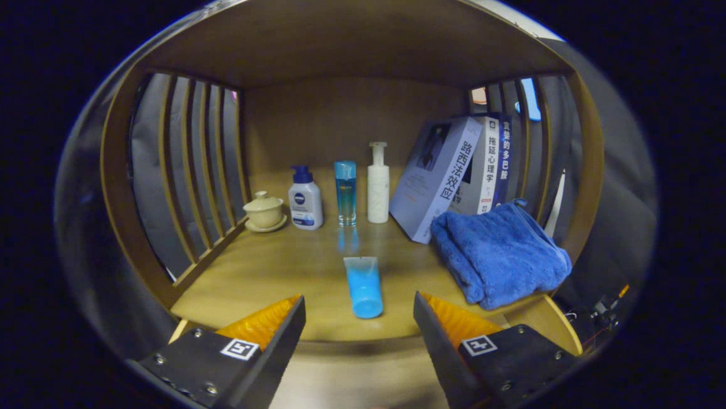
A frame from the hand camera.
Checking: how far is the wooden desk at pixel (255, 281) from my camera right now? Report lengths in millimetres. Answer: It's about 236 millimetres away.
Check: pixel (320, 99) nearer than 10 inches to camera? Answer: no
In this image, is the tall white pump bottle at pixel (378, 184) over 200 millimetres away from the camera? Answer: yes
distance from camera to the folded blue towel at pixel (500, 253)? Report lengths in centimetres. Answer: 19.4 centimetres.
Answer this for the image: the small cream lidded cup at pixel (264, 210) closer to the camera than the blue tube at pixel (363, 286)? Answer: no
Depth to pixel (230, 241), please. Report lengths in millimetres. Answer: Its depth is about 337 millimetres.
